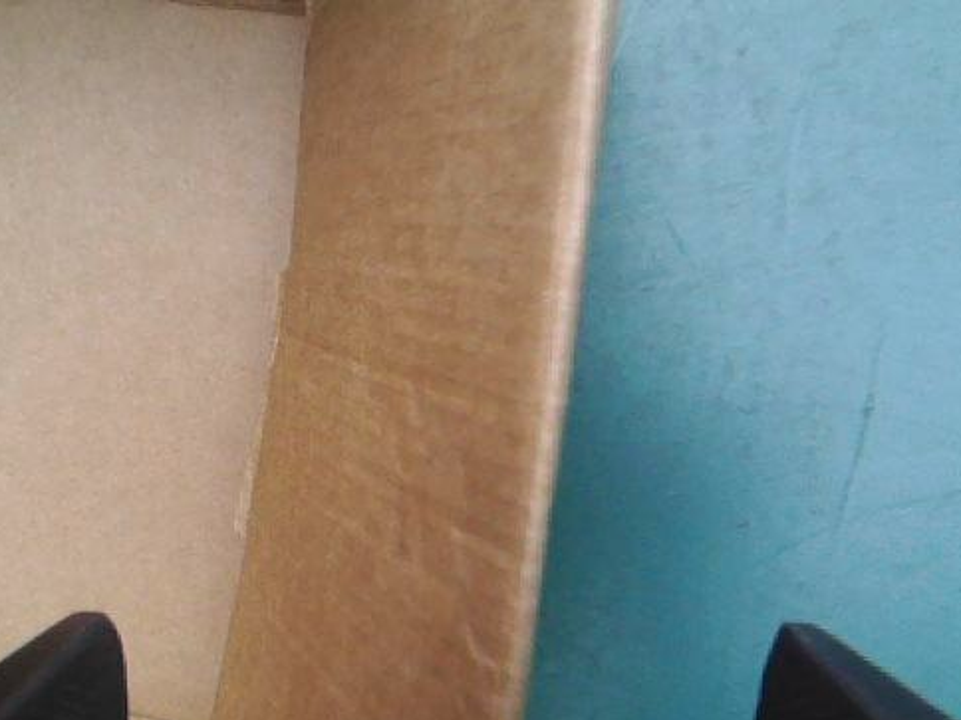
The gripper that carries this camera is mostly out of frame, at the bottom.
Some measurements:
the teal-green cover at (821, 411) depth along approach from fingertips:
0.099 meters.
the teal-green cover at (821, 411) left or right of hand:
Right.
